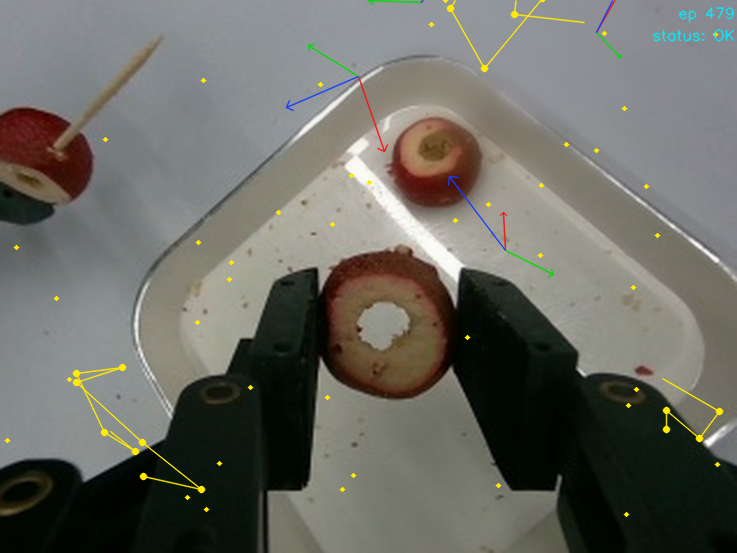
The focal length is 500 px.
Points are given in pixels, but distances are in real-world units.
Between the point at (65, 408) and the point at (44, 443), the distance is 0.015 m.
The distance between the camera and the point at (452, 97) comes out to 0.180 m.
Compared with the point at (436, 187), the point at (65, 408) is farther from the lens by 0.031 m.
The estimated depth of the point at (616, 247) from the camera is 0.157 m.
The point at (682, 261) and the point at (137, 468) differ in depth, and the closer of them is the point at (137, 468).
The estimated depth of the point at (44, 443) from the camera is 0.189 m.
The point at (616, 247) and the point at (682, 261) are 0.019 m apart.
